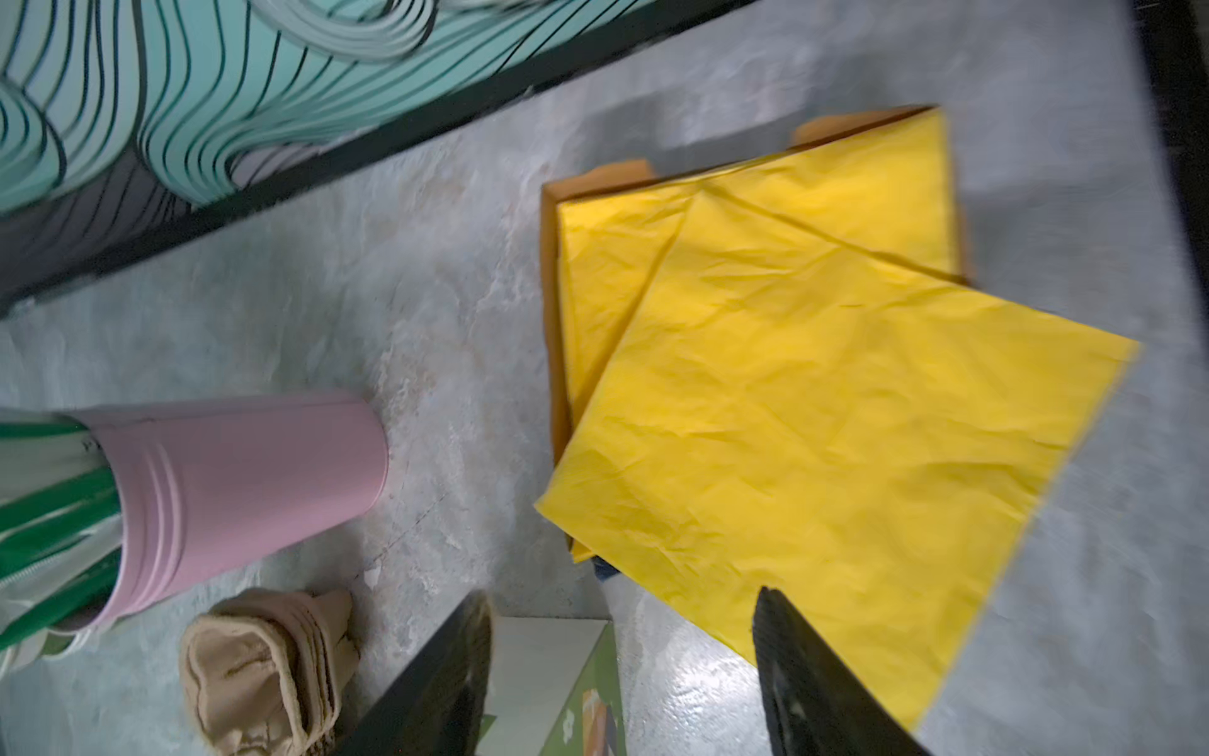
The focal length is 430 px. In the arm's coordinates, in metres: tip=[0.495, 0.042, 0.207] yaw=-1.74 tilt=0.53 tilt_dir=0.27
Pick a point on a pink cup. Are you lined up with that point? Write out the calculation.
Pink cup: at (237, 476)
Spot straight below the gripper: (680, 472)
Gap right in the image ≈ -0.244 m
Gap up in the image ≈ -0.001 m
Image right, in the arm's axes = (cos(yaw), sin(yaw)) = (cos(-1.74), sin(-1.74)) = (-0.168, -0.986)
Image up, in the arm's axes = (-sin(yaw), cos(yaw)) = (0.986, -0.168)
Move = gap right × image right + gap up × image up = -0.244 × (-0.168, -0.986) + (-0.001) × (0.986, -0.168) = (0.040, 0.241) m
Target = tip + move = (0.495, 0.042) + (0.040, 0.241) = (0.535, 0.283) m
Distance to move = √(0.040² + 0.241²) = 0.244 m
Lined up (within 0.02 m)? 0.244 ≥ 0.02, so no
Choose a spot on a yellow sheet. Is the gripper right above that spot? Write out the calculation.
Yellow sheet: at (837, 416)
Spot straight below the gripper: (680, 472)
Gap right in the image ≈ 0.082 m
Gap up in the image ≈ 0.030 m
Image right, in the arm's axes = (cos(yaw), sin(yaw)) = (cos(-1.74), sin(-1.74)) = (-0.168, -0.986)
Image up, in the arm's axes = (-sin(yaw), cos(yaw)) = (0.986, -0.168)
Move = gap right × image right + gap up × image up = 0.082 × (-0.168, -0.986) + 0.030 × (0.986, -0.168) = (0.016, -0.086) m
Target = tip + move = (0.495, 0.042) + (0.016, -0.086) = (0.511, -0.044) m
Distance to move = √(0.016² + (-0.086)²) = 0.087 m
Lined up (within 0.02 m)? 0.087 ≥ 0.02, so no
